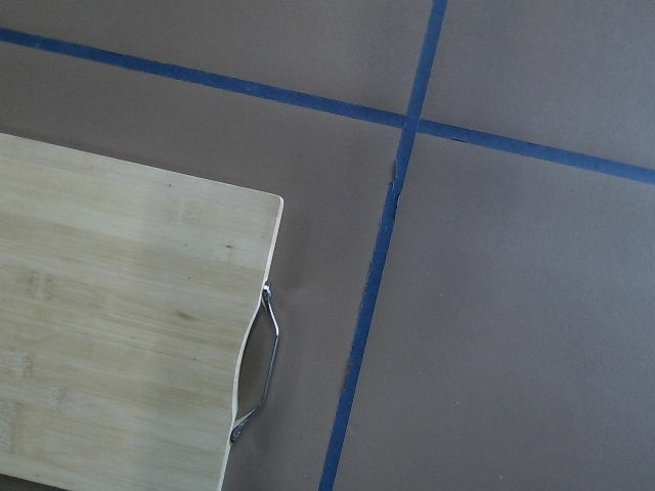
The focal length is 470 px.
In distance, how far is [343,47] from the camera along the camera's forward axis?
1.171 ft

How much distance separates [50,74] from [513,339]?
0.405 m

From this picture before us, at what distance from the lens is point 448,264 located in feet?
1.160

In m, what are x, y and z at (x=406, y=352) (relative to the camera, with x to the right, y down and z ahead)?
(0.058, 0.081, 0.354)

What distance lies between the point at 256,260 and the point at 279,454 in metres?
0.147

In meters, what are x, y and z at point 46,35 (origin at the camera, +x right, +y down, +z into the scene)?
(-0.218, -0.161, 0.363)

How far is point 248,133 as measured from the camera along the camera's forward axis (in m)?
0.358

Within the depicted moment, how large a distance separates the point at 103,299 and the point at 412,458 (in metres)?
0.257

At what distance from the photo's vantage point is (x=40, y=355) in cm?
34.9

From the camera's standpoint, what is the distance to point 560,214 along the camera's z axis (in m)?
0.352

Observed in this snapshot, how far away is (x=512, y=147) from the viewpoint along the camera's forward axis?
353 millimetres

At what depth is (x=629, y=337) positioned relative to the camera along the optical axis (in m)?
0.350

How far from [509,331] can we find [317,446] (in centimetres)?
16.6

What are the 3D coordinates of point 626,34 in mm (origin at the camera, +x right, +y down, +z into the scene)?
(223, -157, 352)

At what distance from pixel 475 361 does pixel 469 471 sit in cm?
8.2

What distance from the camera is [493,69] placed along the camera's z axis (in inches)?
13.93

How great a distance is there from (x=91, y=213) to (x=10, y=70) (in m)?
0.134

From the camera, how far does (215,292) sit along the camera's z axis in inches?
13.57
